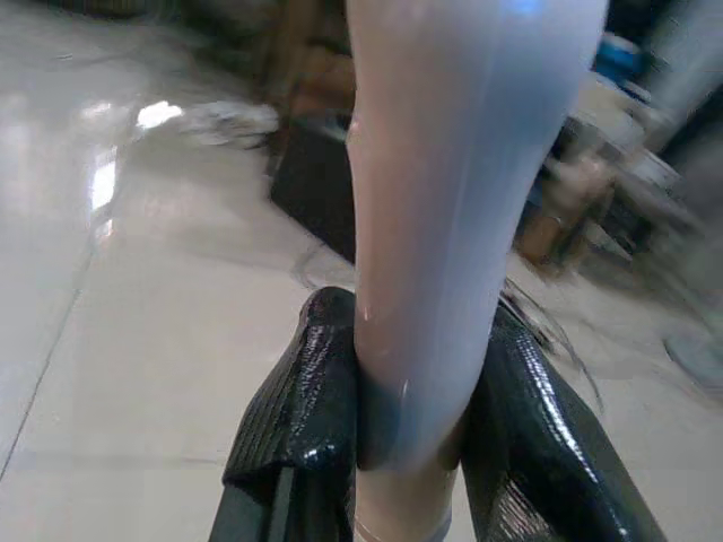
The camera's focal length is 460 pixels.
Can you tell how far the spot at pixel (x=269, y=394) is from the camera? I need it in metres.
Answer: 0.064 metres
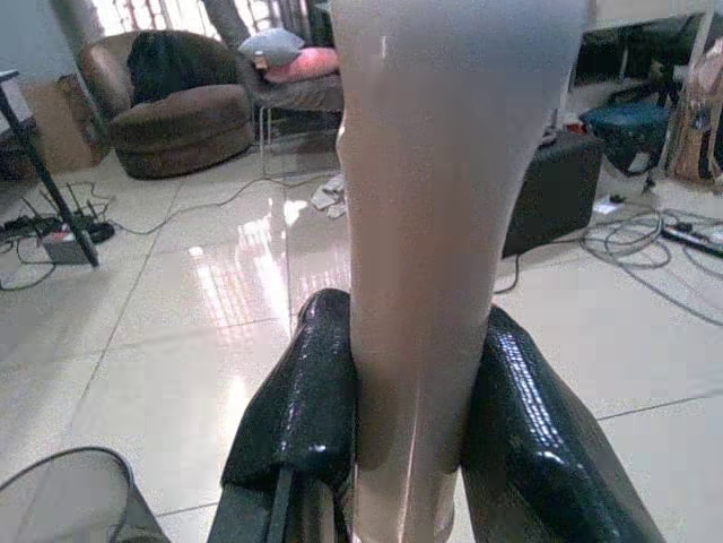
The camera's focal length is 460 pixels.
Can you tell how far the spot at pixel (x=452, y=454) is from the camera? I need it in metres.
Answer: 0.079 metres
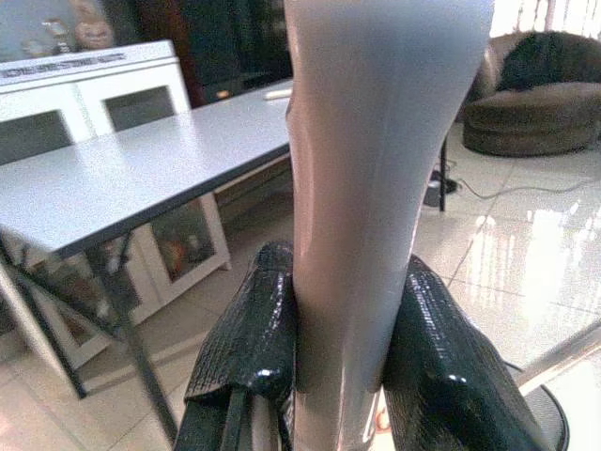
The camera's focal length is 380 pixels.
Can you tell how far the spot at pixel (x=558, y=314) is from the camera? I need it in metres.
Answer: 1.077 metres
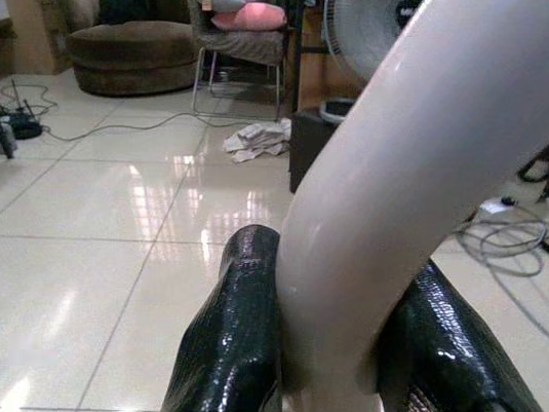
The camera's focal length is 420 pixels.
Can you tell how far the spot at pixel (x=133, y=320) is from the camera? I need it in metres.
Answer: 0.922 metres
